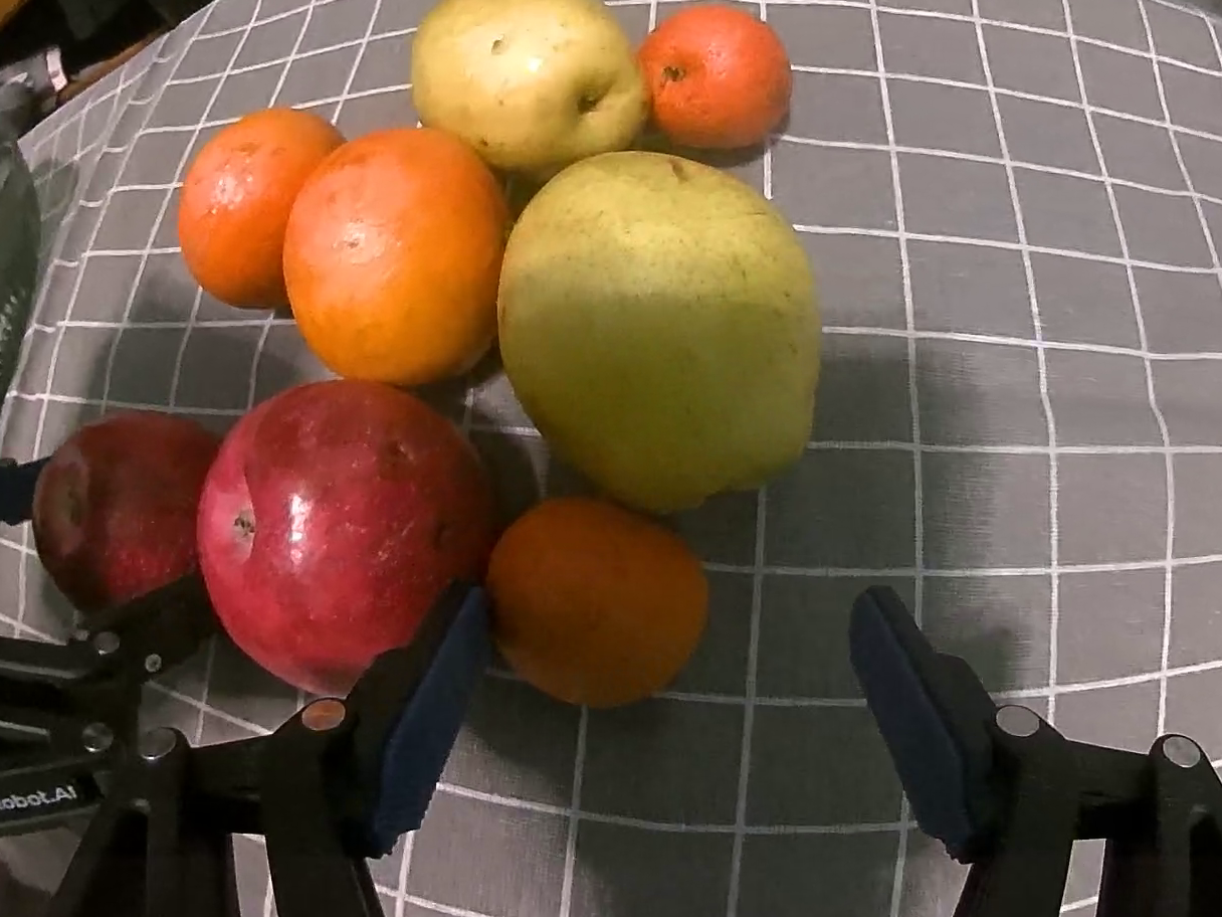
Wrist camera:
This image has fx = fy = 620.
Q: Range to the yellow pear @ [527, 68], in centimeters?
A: 12.3 cm
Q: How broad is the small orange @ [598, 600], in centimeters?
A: 4.4 cm
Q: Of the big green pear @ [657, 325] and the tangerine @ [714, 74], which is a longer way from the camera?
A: the tangerine
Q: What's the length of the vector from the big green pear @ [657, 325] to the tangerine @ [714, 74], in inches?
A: 3.2 in
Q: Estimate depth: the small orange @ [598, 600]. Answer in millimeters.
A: 109 mm
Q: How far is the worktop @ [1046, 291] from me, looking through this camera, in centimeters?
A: 15.6 cm
